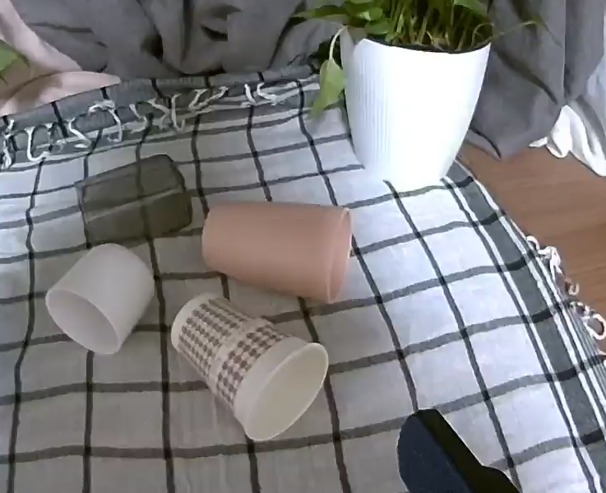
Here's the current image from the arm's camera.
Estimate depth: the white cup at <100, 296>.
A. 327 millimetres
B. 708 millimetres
A
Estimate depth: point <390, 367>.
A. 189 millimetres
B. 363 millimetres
B
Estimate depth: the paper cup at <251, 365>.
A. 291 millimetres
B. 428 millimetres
A
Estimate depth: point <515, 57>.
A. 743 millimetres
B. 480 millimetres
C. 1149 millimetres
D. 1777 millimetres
B
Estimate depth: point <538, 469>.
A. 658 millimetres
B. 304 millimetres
B
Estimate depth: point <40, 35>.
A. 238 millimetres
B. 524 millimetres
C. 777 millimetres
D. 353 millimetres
B
